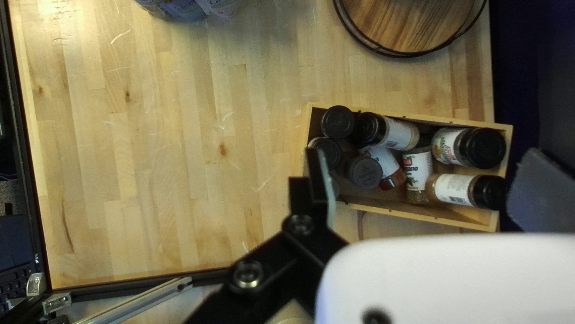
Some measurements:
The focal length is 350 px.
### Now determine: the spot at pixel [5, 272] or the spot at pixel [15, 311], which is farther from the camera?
spot at pixel [5, 272]

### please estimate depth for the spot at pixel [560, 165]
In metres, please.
0.136

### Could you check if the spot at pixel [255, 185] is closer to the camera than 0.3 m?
nope

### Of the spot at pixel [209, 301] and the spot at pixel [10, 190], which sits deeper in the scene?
spot at pixel [10, 190]

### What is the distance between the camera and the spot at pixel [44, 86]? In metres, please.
0.540

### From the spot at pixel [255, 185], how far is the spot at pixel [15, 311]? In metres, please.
0.393

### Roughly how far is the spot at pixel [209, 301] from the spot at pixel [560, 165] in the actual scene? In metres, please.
0.137

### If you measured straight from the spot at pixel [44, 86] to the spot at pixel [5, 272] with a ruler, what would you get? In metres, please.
0.477

